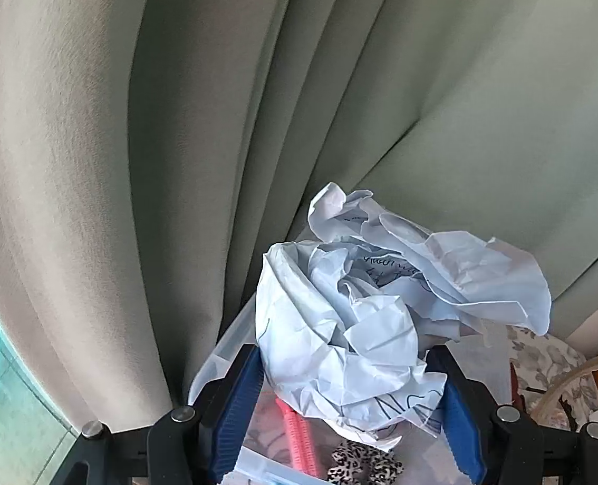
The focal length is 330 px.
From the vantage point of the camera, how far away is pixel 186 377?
335mm

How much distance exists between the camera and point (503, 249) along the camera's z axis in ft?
0.315

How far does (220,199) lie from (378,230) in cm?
13.6

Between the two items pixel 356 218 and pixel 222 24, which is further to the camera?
pixel 222 24

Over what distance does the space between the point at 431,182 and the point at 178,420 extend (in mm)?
396

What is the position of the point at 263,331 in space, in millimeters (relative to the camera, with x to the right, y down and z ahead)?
(-13, 30, 108)

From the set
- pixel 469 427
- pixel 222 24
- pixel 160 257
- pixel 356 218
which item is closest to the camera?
pixel 469 427

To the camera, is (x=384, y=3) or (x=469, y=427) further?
(x=384, y=3)

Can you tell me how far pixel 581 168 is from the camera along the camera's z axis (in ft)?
0.984

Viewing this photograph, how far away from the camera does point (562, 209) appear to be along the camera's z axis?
1.115ft

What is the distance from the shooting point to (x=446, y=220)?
0.412 metres

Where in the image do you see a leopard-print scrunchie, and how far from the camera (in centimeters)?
(364, 466), 25.8 centimeters

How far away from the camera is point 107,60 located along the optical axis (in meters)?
0.096

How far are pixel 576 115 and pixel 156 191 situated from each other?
45.3cm

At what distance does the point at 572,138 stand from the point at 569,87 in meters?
0.076

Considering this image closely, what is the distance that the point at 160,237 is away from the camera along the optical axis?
22.1cm

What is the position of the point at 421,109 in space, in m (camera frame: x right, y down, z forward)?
(0.145, -0.168, 0.354)

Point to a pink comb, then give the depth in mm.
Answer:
(299, 438), 269 mm

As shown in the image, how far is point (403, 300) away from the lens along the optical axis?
10.2cm
